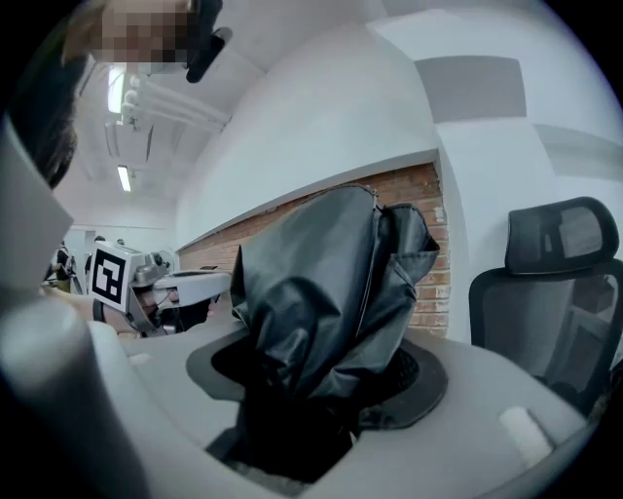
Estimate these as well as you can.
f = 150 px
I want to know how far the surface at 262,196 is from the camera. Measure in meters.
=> Approximately 0.828 m.
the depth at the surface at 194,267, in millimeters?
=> Approximately 2270 mm.
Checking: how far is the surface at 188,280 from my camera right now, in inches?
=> Approximately 5.4 in.
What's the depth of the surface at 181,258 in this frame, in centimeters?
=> Approximately 316.5 cm.
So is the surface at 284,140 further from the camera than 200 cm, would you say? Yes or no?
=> No.
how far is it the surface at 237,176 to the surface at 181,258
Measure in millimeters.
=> Approximately 3779 mm.
